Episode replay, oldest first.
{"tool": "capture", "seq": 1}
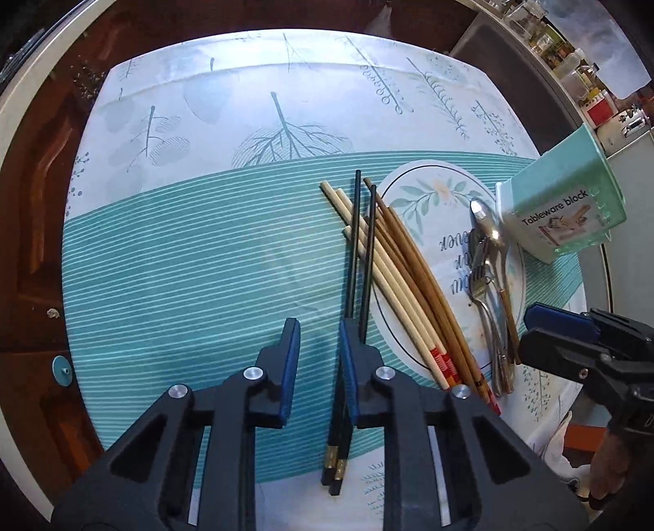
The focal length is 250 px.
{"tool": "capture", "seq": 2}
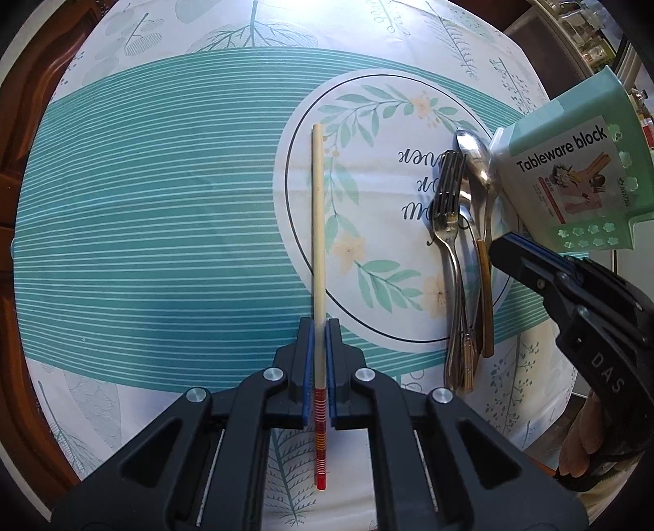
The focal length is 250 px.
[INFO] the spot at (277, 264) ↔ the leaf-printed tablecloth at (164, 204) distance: 5.5 cm
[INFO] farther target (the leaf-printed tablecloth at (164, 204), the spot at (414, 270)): the spot at (414, 270)
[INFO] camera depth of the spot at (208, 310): 9.1 cm
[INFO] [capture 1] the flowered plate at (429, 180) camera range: 25.3 cm
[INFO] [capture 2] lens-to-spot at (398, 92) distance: 11.3 cm
